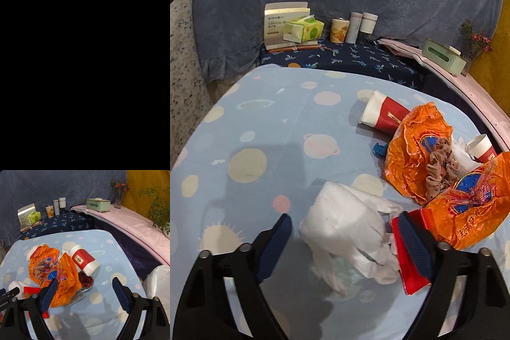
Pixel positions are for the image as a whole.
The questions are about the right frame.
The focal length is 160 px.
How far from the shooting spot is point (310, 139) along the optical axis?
203 mm

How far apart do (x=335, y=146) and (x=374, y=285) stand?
0.164m

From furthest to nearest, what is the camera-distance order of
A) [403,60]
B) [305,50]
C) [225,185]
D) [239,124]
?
[403,60]
[305,50]
[239,124]
[225,185]

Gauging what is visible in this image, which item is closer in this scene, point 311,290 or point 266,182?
point 311,290

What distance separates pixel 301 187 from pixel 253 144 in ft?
0.305

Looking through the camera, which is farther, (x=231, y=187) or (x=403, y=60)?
(x=403, y=60)

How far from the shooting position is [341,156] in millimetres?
193

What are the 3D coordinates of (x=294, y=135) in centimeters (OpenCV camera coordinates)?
(-6.1, -4.4, 20.3)

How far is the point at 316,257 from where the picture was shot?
124 mm

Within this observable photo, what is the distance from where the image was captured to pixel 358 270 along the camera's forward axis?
12.7cm

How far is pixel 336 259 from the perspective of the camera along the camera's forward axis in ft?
0.429

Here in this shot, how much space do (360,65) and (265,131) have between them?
1.438 feet

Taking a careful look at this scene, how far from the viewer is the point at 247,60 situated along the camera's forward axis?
0.517 metres

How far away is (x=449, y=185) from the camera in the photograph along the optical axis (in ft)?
0.558

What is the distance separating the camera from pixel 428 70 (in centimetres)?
58.5

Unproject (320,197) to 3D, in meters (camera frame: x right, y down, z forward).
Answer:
(-0.015, 0.022, 0.125)

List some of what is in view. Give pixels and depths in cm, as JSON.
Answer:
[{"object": "flat packet", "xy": [409, 266], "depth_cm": 12.1}, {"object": "glove", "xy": [351, 220], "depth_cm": 12.7}]

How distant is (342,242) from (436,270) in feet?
0.264
